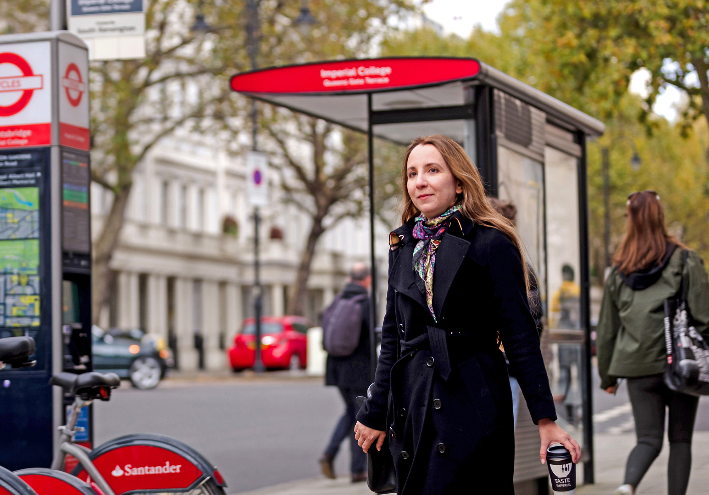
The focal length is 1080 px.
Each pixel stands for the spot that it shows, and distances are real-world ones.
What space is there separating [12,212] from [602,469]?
5.58m

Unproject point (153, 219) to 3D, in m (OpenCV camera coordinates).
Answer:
(-8.78, -1.23, 47.41)

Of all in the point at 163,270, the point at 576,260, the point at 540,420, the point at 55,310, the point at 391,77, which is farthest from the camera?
the point at 163,270

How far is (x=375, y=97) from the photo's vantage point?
764cm

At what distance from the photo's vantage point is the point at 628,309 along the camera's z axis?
618cm

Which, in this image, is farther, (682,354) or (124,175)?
(124,175)

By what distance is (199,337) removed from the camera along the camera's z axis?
45.9 meters

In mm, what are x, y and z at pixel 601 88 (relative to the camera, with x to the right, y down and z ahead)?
(3754, -2429, 16500)

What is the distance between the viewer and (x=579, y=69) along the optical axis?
16047 millimetres

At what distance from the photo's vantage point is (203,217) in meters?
52.3

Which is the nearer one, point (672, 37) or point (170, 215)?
point (672, 37)

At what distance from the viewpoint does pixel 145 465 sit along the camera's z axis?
478 centimetres

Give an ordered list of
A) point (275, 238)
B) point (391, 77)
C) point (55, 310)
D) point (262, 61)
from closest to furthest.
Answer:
point (55, 310) → point (391, 77) → point (262, 61) → point (275, 238)

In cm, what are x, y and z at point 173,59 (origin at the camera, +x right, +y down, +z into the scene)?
(-496, -514, 2964)

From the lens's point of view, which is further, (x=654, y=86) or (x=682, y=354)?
(x=654, y=86)

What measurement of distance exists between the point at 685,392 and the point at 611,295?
770 mm

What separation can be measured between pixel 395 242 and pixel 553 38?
1354cm

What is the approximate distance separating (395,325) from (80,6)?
4.73 metres

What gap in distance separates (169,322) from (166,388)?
23731mm

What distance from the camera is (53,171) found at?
5.88m

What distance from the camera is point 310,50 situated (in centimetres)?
2747

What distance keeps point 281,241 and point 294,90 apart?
1844 inches

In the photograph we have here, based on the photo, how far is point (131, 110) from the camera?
29.2 meters
